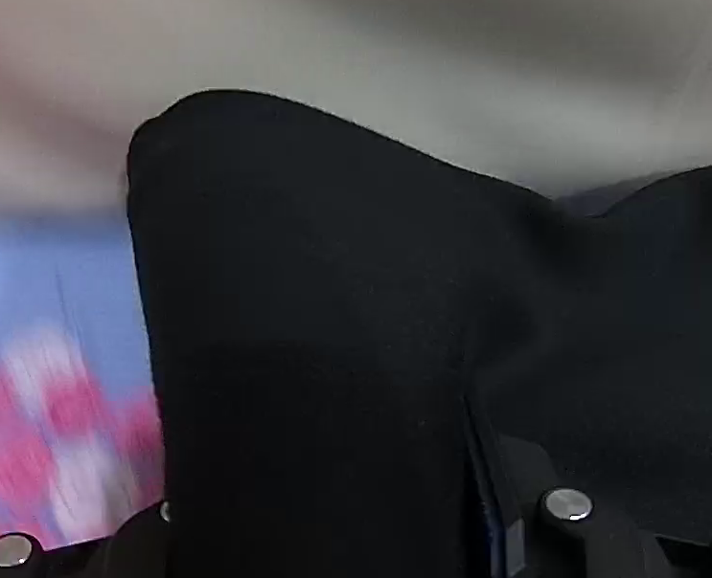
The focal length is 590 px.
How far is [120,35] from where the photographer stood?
0.579 ft

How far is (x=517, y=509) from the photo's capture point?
0.078m

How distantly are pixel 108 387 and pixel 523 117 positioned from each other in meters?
0.193

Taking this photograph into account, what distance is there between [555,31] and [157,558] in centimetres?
18.2

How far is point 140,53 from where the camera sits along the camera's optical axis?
18.5 centimetres

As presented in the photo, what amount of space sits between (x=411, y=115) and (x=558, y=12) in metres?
0.070

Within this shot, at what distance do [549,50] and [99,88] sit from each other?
0.546 ft

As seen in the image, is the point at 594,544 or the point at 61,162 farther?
the point at 61,162

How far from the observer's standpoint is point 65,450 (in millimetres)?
192

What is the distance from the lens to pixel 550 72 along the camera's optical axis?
0.626 ft

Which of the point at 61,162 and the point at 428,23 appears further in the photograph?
the point at 61,162

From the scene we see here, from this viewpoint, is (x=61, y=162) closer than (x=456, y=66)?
No

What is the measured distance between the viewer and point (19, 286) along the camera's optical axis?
0.245 meters

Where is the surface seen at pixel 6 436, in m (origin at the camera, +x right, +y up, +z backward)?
(-0.133, -0.059, -0.191)

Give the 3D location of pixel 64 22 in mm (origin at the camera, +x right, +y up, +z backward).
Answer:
(-102, 90, -170)

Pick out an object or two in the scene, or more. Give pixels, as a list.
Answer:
- black pants (302, 290)

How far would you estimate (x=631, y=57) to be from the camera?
182 millimetres

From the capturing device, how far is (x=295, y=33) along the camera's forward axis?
177 mm
